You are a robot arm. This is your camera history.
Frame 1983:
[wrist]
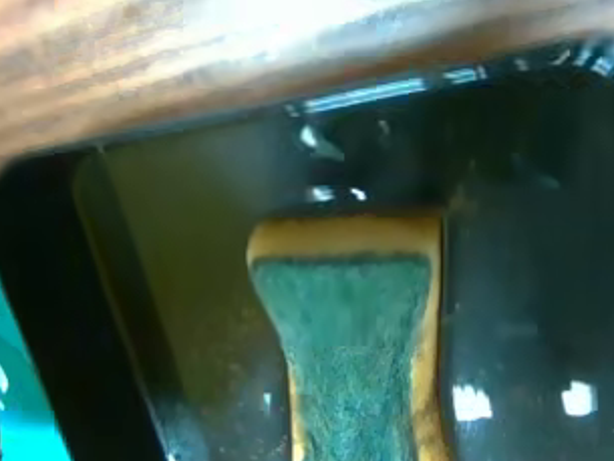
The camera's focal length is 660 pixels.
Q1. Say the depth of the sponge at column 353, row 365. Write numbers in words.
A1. nineteen centimetres

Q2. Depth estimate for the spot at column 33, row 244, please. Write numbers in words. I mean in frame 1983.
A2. twenty centimetres

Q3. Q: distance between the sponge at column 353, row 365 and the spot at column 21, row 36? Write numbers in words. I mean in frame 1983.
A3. fifteen centimetres

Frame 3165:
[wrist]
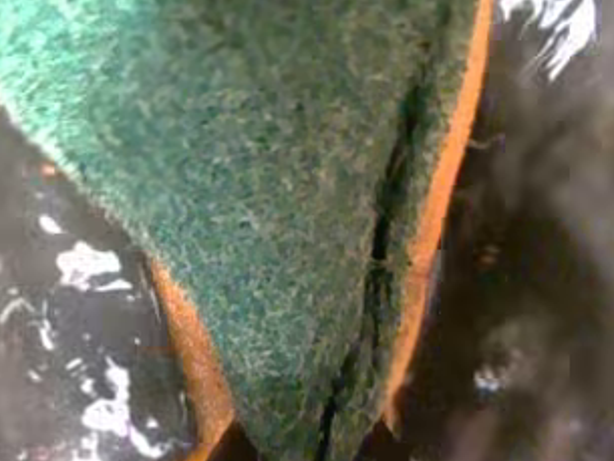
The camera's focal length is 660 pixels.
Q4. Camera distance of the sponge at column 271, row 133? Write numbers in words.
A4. eight centimetres

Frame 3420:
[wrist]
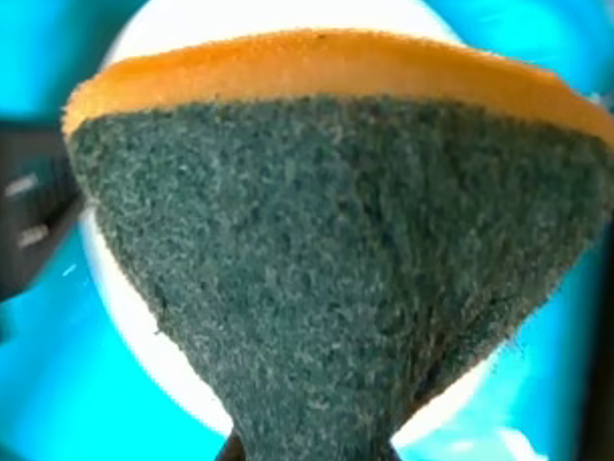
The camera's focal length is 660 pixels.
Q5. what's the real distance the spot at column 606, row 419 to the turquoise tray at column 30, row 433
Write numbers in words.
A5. thirty-two centimetres

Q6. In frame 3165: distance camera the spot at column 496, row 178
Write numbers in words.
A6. nine centimetres

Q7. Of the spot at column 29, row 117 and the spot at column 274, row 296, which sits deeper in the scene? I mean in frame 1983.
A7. the spot at column 29, row 117

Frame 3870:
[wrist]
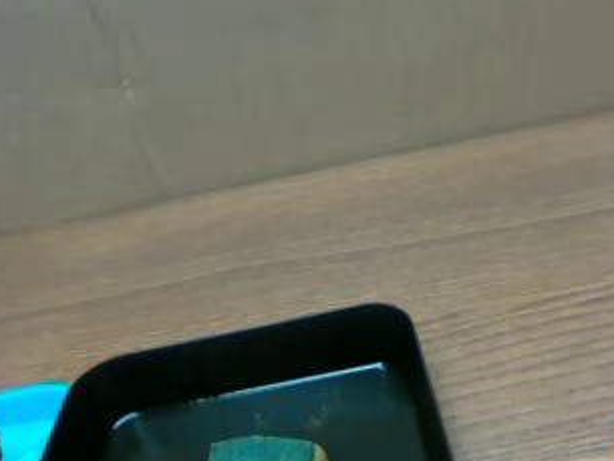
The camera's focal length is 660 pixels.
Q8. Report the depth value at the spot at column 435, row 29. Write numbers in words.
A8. fifty-six centimetres

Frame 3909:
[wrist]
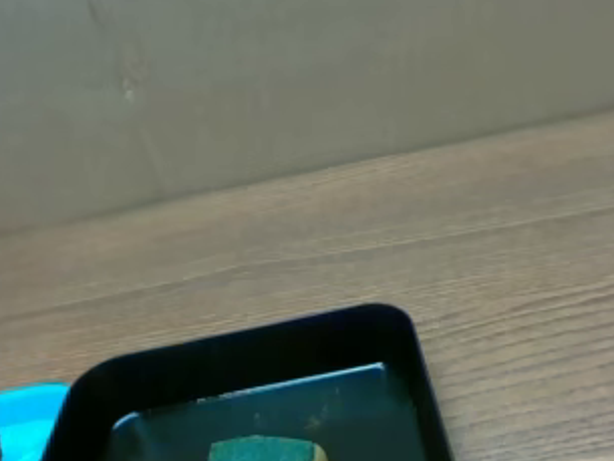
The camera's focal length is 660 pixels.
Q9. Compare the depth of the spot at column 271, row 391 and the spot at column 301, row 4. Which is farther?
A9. the spot at column 301, row 4

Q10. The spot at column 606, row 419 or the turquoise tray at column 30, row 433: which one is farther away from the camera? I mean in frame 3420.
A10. the turquoise tray at column 30, row 433

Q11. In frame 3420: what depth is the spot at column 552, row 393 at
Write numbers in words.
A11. twenty-one centimetres

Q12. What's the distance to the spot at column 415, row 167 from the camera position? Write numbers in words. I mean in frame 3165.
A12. eight centimetres

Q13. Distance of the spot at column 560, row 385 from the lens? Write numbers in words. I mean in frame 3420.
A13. twenty-one centimetres

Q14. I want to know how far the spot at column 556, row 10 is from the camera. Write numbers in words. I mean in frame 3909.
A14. fifty-five centimetres

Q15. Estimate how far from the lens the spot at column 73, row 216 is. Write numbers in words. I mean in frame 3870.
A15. sixty-six centimetres

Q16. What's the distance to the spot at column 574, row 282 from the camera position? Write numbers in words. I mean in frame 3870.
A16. forty centimetres

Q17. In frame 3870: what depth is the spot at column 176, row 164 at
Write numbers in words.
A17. sixty-three centimetres

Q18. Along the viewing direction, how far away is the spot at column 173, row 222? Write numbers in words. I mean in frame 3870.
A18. sixty centimetres

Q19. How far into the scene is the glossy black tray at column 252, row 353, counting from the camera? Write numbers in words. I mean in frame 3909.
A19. thirty-seven centimetres

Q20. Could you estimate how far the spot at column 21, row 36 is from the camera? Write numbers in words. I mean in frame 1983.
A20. twenty-one centimetres

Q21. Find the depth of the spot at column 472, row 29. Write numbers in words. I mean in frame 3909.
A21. fifty-six centimetres

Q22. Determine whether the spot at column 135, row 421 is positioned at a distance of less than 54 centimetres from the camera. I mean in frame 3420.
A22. yes

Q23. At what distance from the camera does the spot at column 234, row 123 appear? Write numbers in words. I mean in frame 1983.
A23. twenty centimetres

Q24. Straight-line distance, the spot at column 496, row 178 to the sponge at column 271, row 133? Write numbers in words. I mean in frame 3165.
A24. three centimetres

